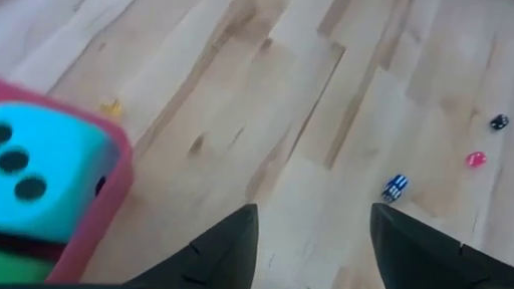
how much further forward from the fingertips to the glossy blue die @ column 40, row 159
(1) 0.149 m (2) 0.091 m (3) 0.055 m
(2)
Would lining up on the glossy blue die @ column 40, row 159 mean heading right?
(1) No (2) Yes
(1)
